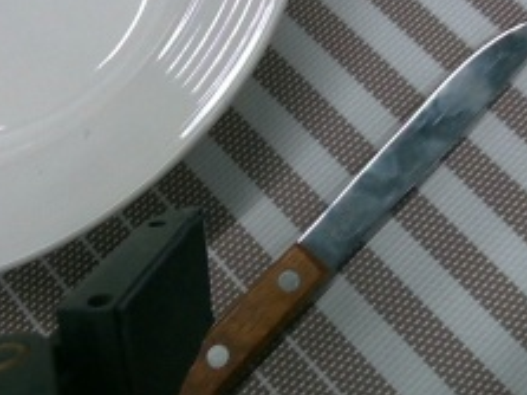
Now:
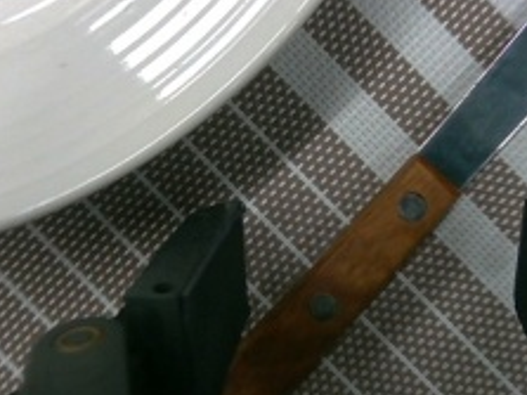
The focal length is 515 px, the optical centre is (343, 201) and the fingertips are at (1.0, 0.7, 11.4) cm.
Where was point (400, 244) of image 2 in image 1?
[278, 308]
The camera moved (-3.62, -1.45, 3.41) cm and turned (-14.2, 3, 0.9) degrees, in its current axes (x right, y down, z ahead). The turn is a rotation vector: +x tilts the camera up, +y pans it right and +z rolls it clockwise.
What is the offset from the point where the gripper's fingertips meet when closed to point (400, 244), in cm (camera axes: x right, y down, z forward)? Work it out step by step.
Same point in image 1: (278, 308)
Lens distortion: small
With the camera's turn undone = (278, 308) rotated by (14.2, -3, -0.9) degrees = (253, 180)
Parallax in x = 253 − 400 = -147 px
Pixels from centre = 253 − 343 = -90 px
Depth = (focal length × move right − pixels from centre × move ahead) / parallax = (515 × (-3.62) − (-90) × 3.41) / (-147) = (-1864.3 − (-306.9)) / (-147) = -1557.4 / (-147) = 10.6 cm
Right of the camera = (x − centre x) × depth / focal length = (400 − 343) × 10.6 / 515 = 1.2 cm
Down from the camera = (y − centre y) × depth / focal length = (244 − 201) × 10.6 / 515 = 0.9 cm
From the fingertips = (right, down, depth) − fingertips = (1.2, 0.9, 10.6) − (1.0, 0.7, 11.4) = (0.2, 0.2, -0.8) cm
Between the fingers? yes
